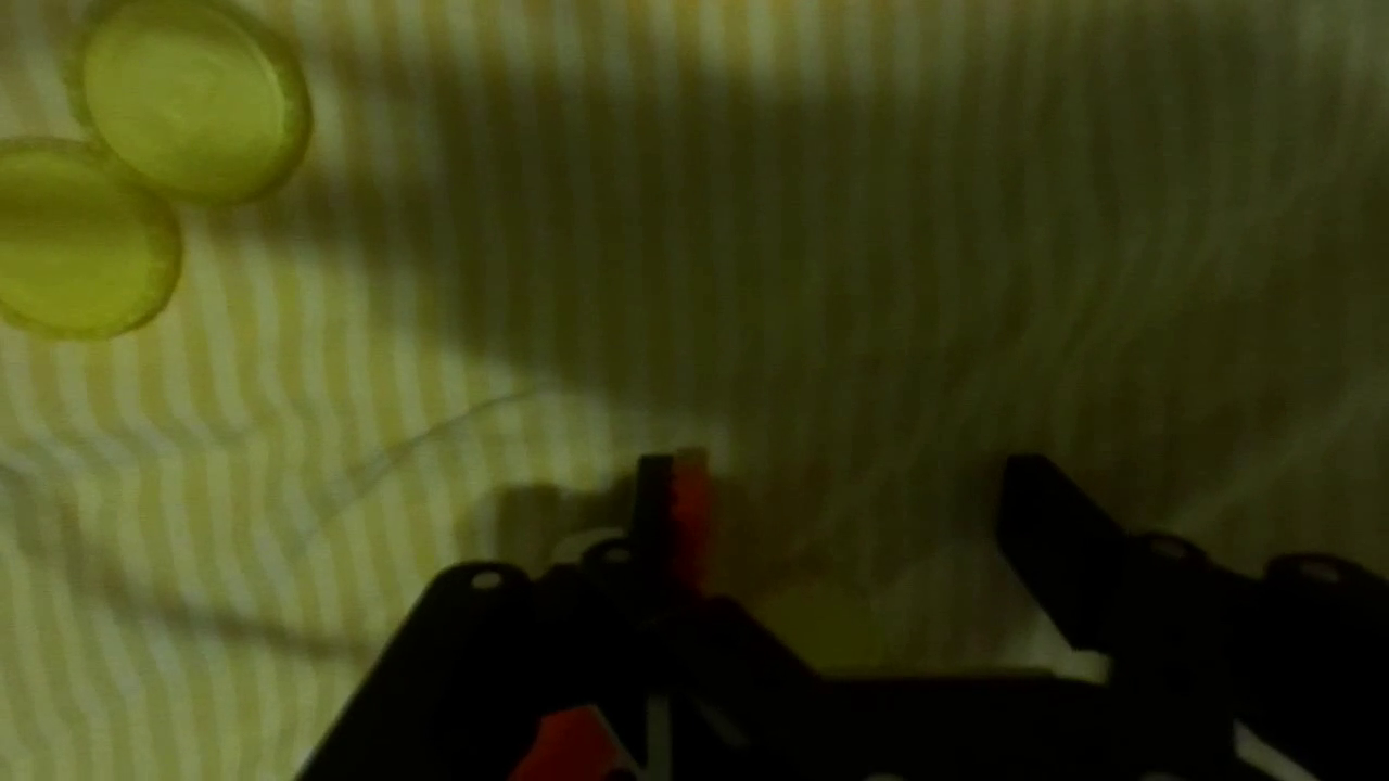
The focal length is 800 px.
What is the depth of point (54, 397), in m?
0.14
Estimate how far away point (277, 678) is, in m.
0.16
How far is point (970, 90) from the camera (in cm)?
13.7
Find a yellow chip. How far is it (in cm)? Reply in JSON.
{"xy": [89, 229], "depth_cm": 12.7}
